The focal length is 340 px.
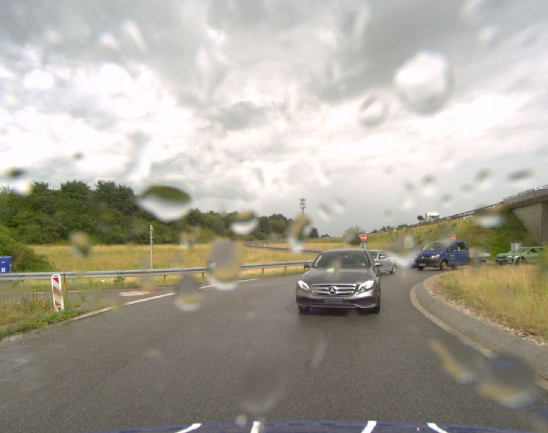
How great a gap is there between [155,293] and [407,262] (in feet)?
64.4

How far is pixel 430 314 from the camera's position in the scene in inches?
303

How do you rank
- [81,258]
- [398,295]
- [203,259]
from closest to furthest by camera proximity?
[398,295] → [81,258] → [203,259]

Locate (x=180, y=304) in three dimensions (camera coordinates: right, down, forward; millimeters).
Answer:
(-2905, 2727, 10098)

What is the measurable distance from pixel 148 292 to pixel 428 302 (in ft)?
32.9

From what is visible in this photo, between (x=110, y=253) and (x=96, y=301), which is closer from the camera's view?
(x=96, y=301)

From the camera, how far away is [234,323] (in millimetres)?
7232

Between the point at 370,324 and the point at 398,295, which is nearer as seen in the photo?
the point at 370,324

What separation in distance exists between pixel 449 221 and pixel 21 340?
71.9 m

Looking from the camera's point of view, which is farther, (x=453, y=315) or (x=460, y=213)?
(x=460, y=213)

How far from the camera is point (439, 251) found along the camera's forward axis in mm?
22078

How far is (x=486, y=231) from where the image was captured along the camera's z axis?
1690 inches

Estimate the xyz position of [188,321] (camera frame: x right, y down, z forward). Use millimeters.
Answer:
(-2001, 2441, 7572)

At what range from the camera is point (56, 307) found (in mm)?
8255

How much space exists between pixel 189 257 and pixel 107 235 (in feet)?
129

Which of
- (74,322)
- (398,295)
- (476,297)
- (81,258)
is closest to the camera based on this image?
(74,322)

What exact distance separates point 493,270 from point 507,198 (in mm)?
35817

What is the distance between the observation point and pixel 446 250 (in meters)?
21.9

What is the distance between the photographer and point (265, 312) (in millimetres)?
8674

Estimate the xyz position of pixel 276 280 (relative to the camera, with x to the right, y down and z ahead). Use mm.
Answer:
(74, 3367, 17384)

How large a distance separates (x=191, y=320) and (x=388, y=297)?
6.37m

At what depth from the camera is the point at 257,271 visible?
865 inches

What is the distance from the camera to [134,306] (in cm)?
997
